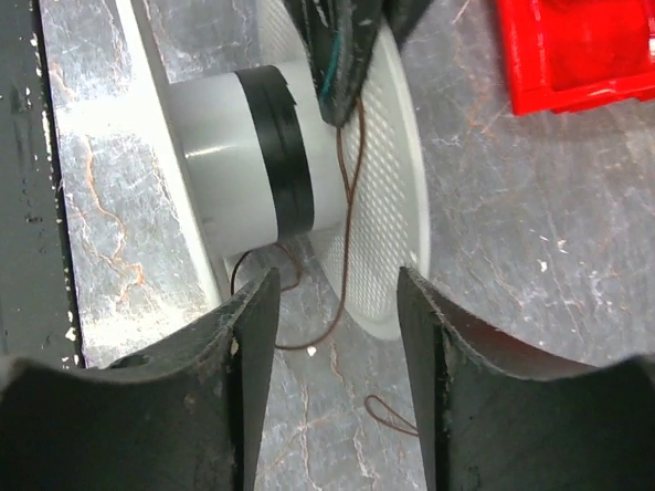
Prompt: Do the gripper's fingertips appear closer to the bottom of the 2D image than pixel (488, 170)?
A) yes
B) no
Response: A) yes

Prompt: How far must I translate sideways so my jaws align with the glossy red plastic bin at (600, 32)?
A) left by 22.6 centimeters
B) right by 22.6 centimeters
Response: B) right by 22.6 centimeters

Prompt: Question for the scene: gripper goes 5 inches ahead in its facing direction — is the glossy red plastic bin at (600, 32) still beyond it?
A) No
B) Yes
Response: B) Yes

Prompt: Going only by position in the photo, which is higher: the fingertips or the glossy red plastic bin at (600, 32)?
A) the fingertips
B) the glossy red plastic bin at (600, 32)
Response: B) the glossy red plastic bin at (600, 32)

